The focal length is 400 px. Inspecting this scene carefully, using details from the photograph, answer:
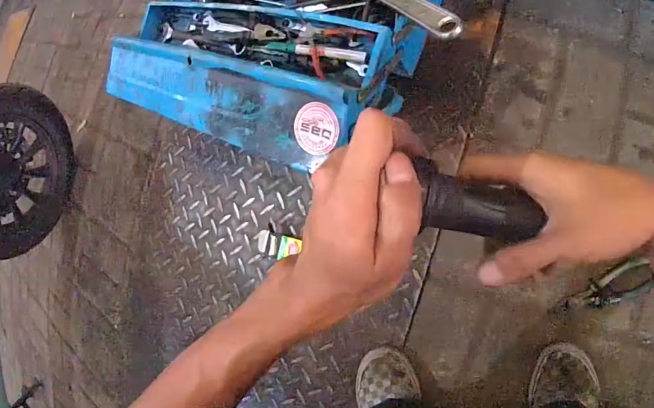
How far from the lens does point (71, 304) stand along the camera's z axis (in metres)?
0.94

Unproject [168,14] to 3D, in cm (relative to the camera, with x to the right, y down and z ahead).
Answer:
(-32.7, -35.7, 67.7)

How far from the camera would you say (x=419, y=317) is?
0.55 metres

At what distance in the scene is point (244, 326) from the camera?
0.873 ft

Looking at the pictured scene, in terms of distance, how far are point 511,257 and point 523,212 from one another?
2.9cm

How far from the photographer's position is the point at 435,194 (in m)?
0.21

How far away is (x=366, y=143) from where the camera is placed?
194 millimetres

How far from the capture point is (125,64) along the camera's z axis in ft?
2.06

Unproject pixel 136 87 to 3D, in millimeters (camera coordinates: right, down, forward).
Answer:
(-338, -191, 616)

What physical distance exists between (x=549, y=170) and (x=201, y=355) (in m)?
0.27

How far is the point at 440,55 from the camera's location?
22.50 inches

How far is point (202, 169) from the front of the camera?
0.75 metres

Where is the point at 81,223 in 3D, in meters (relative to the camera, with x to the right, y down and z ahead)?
(-0.671, 0.058, 0.930)

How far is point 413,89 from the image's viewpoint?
0.59 metres

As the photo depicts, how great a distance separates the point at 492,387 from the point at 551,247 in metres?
0.38
